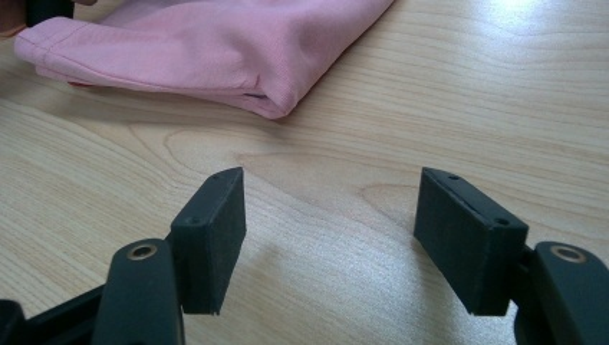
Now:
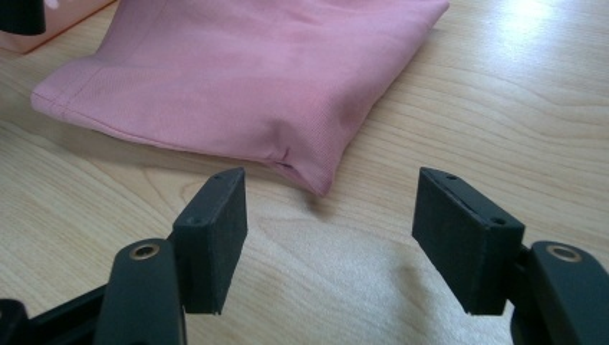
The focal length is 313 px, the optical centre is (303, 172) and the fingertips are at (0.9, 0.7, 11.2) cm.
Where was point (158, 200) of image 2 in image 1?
[143, 149]
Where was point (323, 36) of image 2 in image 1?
out of view
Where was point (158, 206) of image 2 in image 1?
[143, 154]
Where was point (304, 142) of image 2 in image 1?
[270, 65]
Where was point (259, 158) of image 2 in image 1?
[232, 90]
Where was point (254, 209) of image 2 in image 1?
[231, 148]
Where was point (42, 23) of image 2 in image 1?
out of view
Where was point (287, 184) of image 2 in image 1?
[260, 123]
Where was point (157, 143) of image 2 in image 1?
[136, 83]
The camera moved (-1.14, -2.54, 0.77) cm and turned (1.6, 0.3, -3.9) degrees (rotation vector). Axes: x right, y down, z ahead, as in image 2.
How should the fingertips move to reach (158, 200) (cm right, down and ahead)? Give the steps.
Match in image 1: (143, 149)
Lens distortion: small
Corrected for the turn = (143, 149) rotated by (-1.6, -0.3, 3.9) degrees = (143, 147)
Disparity in y = 147 − 200 = -53 px
Pixels from centre = 147 − 172 = -25 px
Depth = (focal length × move down − pixels from centre × move ahead) / disparity = (313 × (-2.54) − (-25) × 0.77) / (-53) = (-795.02 − (-19.25)) / (-53) = -775.77 / (-53) = 14.6 cm
Right of the camera = (x − centre x) × depth / focal length = (158 − 303) × 14.6 / 313 = -6.8 cm
Down from the camera = (y − centre y) × depth / focal length = (200 − 172) × 14.6 / 313 = 1.3 cm
From the fingertips = (right, down, depth) − fingertips = (-6.8, 1.3, 14.6) − (0.9, 0.7, 11.2) = (-7.7, 0.6, 3.4) cm
Is that point where the fingertips would close? no
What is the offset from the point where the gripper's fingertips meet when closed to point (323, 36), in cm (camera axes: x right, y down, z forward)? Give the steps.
Match in image 1: out of view, so can't triangulate
Depth ≈ 17.5 cm
Right of the camera = (x − centre x) × depth / focal length = (323 − 303) × 17.5 / 313 = 1.1 cm
Down from the camera = (y − centre y) × depth / focal length = (36 − 172) × 17.5 / 313 = -7.6 cm
From the fingertips = (right, down, depth) − fingertips = (1.1, -7.6, 17.5) − (0.9, 0.7, 11.2) = (0.2, -8.3, 6.3) cm
Is that point where the fingertips would close? no
